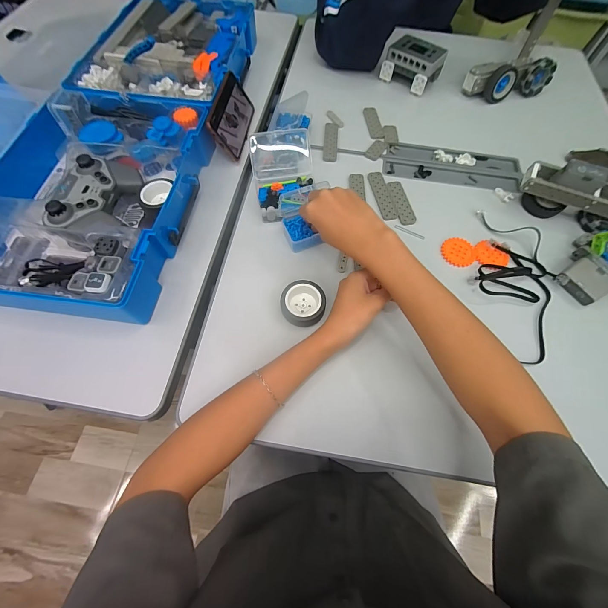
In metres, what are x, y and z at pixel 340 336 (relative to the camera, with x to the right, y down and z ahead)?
(0.042, 0.038, 0.340)

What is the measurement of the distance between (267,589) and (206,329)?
28.6cm

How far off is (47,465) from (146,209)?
34.54 inches

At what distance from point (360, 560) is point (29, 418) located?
106.8cm

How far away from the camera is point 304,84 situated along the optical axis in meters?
0.62

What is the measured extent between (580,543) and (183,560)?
0.28m

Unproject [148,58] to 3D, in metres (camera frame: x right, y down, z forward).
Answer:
(-0.282, -0.446, 0.530)

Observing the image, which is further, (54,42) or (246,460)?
(54,42)

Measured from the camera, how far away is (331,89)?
623 mm

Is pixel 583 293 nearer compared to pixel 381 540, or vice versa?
pixel 381 540

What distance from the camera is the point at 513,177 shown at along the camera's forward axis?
0.52 meters

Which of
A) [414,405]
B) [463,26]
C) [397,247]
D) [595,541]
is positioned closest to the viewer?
[595,541]

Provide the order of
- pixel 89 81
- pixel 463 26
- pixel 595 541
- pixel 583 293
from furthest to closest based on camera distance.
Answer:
pixel 463 26, pixel 89 81, pixel 583 293, pixel 595 541

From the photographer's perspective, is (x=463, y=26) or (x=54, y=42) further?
(x=463, y=26)

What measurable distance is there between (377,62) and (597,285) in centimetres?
59.4

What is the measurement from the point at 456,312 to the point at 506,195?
0.34 meters

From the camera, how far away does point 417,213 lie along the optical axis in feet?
1.57

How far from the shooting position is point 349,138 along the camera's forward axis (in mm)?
545

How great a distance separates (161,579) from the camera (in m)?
0.21

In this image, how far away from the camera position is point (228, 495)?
1.549 ft

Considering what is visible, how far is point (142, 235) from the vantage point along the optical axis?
0.37 meters

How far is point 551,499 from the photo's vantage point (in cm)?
21.0

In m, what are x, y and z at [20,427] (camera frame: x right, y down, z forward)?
(-0.856, 0.372, 0.880)
